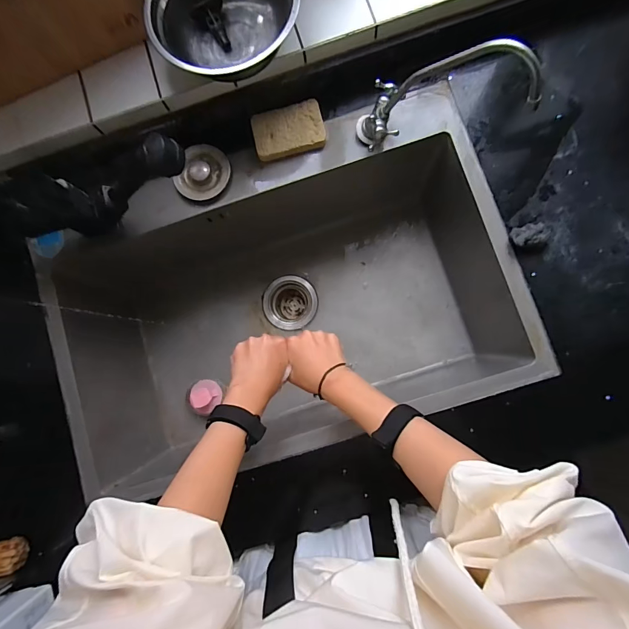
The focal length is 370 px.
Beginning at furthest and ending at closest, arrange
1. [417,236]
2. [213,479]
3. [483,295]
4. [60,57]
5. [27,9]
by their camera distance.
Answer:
[417,236], [483,295], [60,57], [27,9], [213,479]

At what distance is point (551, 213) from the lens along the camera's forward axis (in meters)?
0.511

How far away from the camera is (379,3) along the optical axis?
0.488 metres

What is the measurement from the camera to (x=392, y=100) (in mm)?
476

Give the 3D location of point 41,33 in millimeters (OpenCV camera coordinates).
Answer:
(-331, -341, 444)

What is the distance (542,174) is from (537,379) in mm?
288

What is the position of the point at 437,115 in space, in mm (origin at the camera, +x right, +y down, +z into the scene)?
(180, -293, 538)

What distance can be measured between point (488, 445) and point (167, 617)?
41.9 cm

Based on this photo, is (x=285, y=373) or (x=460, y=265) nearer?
(x=285, y=373)

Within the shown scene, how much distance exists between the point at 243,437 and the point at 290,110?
45.8 centimetres

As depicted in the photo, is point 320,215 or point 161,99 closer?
point 161,99

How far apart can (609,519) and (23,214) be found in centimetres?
68.9

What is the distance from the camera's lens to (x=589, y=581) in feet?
0.702

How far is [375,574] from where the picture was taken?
0.961ft

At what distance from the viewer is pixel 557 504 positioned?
0.283 m

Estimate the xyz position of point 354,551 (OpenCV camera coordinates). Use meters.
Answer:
(0.047, 0.274, 0.423)

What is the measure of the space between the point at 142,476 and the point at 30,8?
638 millimetres

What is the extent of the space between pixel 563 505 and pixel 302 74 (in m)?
0.571

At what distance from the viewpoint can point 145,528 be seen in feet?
0.894

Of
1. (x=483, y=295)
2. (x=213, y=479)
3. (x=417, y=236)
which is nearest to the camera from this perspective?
(x=213, y=479)

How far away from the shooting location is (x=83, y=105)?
500mm

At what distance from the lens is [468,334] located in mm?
691
